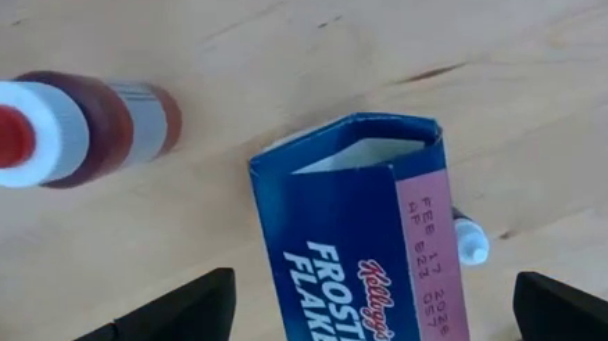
Looking at a transparency of this image from the side where it reads correctly, is the red-capped bottle at pixel x=42, y=129 to the right or left? Left
The red-capped bottle at pixel x=42, y=129 would linger in the frame longest under a pan in which direction, left or right? Left
